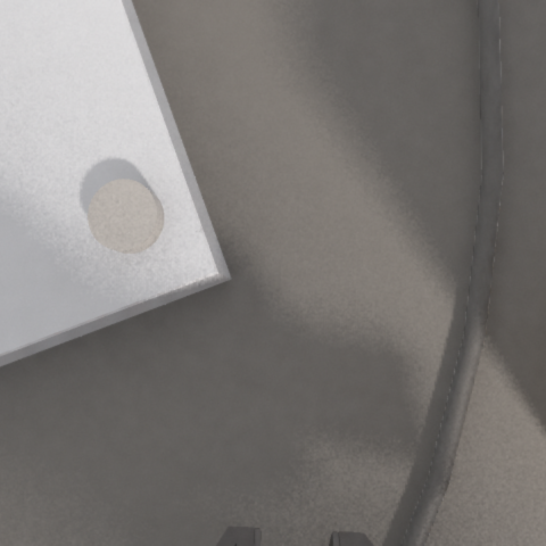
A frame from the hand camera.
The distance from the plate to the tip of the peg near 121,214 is 6 millimetres.
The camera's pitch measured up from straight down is 8 deg.
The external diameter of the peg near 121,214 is 16 millimetres.
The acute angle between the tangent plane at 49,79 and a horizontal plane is 0 deg.
